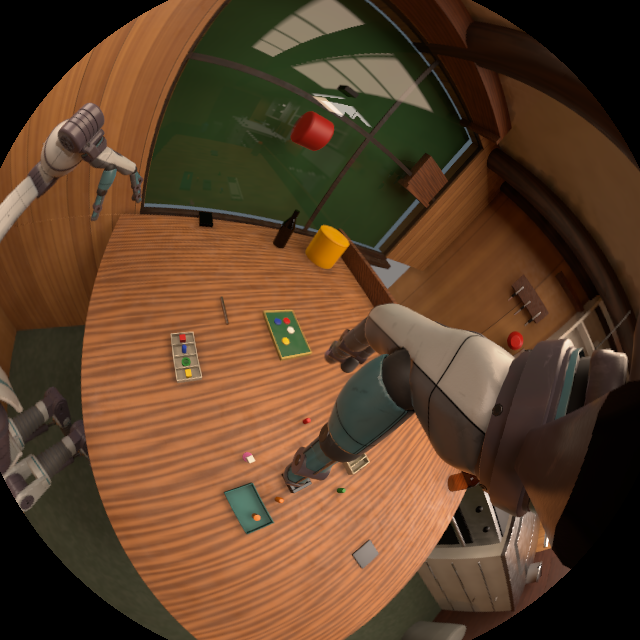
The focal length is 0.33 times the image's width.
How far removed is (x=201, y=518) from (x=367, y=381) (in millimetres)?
531

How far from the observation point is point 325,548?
1.104 ft

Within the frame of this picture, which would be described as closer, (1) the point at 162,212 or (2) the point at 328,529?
(2) the point at 328,529

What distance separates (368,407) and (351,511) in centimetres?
63.7

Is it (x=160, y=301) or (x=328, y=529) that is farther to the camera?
(x=160, y=301)

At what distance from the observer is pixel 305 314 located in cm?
85.5

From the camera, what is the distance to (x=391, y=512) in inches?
19.15

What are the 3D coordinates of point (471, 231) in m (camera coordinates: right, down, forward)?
(1.893, -1.106, 2.036)

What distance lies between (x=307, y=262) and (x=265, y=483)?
3.272ft

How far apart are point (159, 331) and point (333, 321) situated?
26.59 inches

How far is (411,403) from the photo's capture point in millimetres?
85

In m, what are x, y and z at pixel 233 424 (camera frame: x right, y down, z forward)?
(-0.219, 0.265, 0.466)

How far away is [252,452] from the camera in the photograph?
1.461ft

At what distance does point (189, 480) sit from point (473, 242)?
308.5 cm

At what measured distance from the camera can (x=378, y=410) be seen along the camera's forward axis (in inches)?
3.51

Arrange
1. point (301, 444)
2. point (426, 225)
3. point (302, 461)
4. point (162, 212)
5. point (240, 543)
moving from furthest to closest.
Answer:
point (426, 225)
point (162, 212)
point (301, 444)
point (240, 543)
point (302, 461)

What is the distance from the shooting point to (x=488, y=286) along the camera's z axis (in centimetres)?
196.6

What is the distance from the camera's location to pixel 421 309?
269.4cm

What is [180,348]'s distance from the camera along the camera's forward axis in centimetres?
49.6

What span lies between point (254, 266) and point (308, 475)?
857 mm

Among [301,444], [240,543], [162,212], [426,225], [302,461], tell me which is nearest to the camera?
[302,461]

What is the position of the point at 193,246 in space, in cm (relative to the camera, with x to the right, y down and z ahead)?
(-52.0, -30.2, 73.6)

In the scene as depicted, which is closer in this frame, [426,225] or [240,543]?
[240,543]
